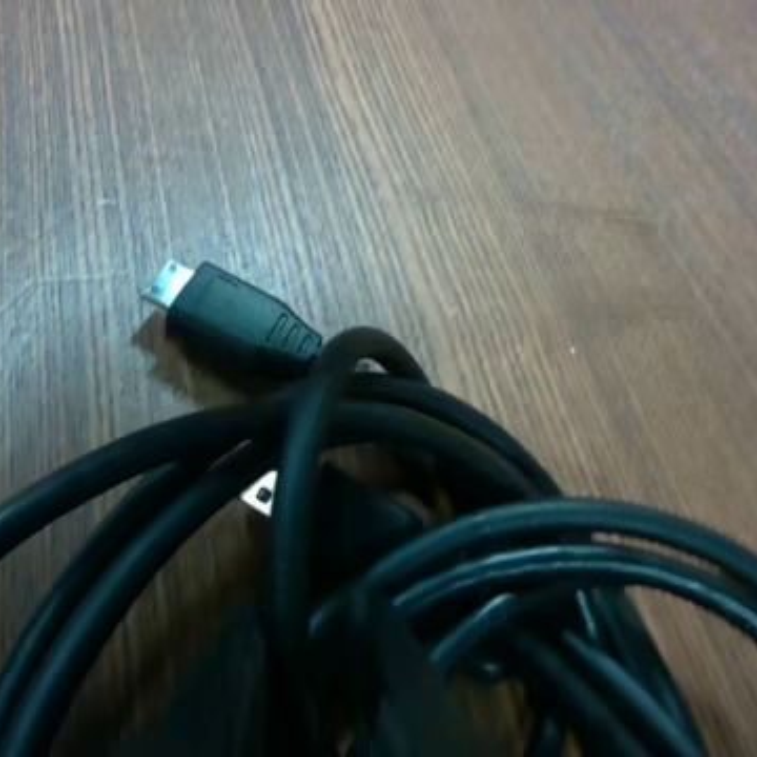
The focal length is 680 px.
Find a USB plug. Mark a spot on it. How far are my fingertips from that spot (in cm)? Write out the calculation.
Where the fingertips would meet: pixel (313, 627), depth ≈ 9.5 cm
USB plug: pixel (234, 324), depth ≈ 12.5 cm
Ahead = object depth − fingertip depth = 12.5 − 9.5 = 3.0 cm
Right of the fingertips ≈ -1.5 cm
Down from the fingertips ≈ -4.4 cm
Straight-line distance = √(ahead² + right² + down²) = √(3.0² + (-1.5)² + (-4.4)²) = 5.5 cm
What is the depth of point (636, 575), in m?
0.09
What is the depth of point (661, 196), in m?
0.22
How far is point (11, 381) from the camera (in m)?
0.12
